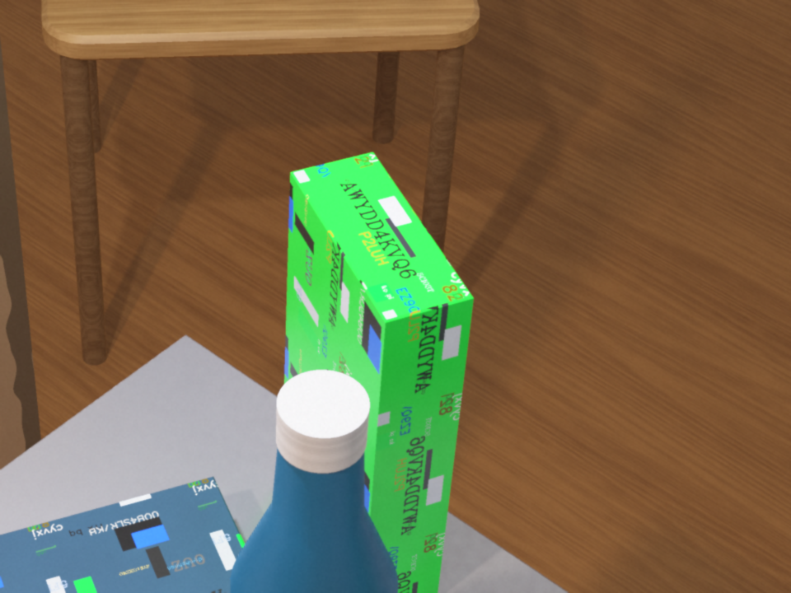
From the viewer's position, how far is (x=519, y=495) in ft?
6.784

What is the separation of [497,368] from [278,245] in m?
0.328

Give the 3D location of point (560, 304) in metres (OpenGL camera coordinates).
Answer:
(0.199, -0.009, -2.291)

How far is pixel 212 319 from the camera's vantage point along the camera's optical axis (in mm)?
2237

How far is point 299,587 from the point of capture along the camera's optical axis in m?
0.647

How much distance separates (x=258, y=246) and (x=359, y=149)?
0.232 meters

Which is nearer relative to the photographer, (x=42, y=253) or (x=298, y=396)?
(x=298, y=396)

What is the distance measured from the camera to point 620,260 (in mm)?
2355

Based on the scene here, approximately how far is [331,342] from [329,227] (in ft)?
0.179

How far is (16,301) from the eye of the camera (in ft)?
3.513

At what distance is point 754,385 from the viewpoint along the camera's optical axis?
221.1 cm

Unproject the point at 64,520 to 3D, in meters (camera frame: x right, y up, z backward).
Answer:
(-0.144, -0.098, -0.829)

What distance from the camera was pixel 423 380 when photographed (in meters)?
0.740

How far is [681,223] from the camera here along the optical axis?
2.413m

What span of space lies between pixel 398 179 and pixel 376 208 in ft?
5.552

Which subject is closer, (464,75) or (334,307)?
(334,307)
